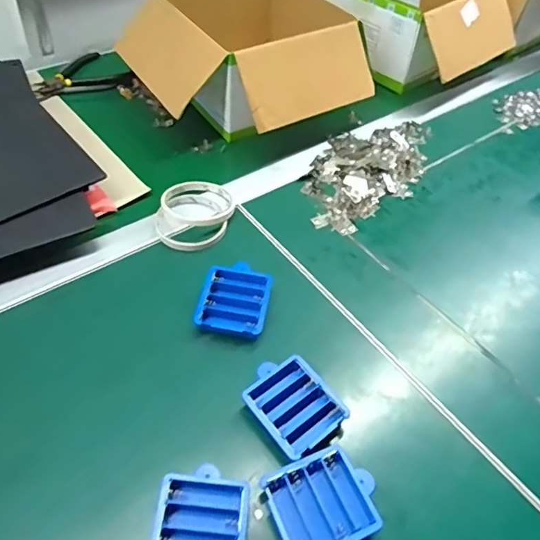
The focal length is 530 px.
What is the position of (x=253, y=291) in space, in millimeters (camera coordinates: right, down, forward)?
(-17, 20, 523)

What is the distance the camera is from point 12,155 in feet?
1.873

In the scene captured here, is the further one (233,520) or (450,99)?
(450,99)

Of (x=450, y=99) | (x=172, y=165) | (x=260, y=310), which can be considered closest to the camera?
(x=260, y=310)

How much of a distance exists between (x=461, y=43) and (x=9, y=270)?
2.290ft

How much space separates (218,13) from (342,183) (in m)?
0.382

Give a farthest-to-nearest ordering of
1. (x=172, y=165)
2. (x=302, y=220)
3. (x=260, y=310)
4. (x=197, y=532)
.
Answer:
(x=172, y=165), (x=302, y=220), (x=260, y=310), (x=197, y=532)

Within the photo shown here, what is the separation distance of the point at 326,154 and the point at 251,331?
313 millimetres

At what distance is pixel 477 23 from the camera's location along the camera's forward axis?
2.587 ft

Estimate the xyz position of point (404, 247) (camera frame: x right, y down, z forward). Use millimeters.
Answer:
(159, -29, 628)

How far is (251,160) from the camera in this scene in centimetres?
72.6

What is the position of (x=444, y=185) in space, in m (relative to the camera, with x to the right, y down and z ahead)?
(0.227, -0.111, 0.684)

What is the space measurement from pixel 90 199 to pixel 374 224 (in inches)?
13.18

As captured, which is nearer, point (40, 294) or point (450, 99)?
point (40, 294)

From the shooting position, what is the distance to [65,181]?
0.562 meters

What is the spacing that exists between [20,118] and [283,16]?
49.0 centimetres

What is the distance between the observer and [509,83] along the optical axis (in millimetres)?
874

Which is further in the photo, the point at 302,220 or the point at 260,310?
the point at 302,220

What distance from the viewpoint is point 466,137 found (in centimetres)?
75.7

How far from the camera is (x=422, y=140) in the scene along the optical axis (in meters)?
0.740

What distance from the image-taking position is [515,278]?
628mm

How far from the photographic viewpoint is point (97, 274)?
54.7 centimetres

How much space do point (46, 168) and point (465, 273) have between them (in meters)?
0.496
